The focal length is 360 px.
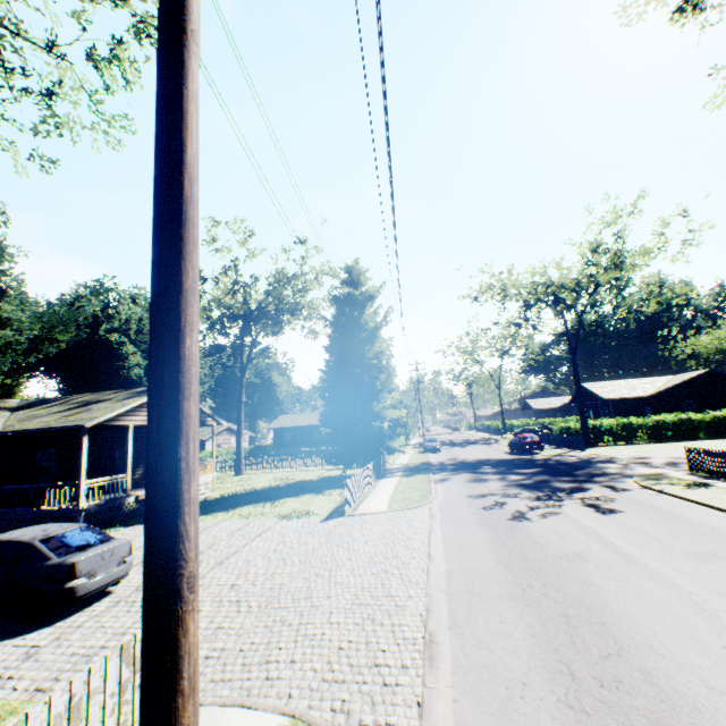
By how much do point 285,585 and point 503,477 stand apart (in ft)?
52.5

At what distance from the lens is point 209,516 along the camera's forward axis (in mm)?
16391

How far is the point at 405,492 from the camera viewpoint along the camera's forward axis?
17.8 metres

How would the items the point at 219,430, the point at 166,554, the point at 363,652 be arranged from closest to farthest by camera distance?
1. the point at 166,554
2. the point at 363,652
3. the point at 219,430

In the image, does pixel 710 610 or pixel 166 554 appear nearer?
pixel 166 554

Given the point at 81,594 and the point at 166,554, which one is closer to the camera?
the point at 166,554

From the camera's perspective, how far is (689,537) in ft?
30.8

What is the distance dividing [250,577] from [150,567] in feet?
28.5

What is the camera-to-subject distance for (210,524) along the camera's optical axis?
1484 cm

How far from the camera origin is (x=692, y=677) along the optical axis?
4.56 metres

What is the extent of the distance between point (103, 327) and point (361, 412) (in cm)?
3946

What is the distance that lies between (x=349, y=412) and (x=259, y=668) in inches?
873

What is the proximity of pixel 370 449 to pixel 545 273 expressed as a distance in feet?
101

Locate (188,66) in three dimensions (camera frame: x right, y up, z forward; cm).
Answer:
(-105, 178, 218)

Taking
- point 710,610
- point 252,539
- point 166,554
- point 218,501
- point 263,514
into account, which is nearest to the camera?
point 166,554

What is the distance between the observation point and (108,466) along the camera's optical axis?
22625 mm

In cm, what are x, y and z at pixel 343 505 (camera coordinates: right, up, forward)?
(-91, -650, 1658)

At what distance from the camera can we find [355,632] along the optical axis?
6.09m

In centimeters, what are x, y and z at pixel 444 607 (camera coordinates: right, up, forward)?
(151, -454, 675)

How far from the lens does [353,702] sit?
4562 millimetres

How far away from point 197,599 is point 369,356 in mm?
25970

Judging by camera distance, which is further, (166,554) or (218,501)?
(218,501)

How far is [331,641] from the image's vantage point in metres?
5.88
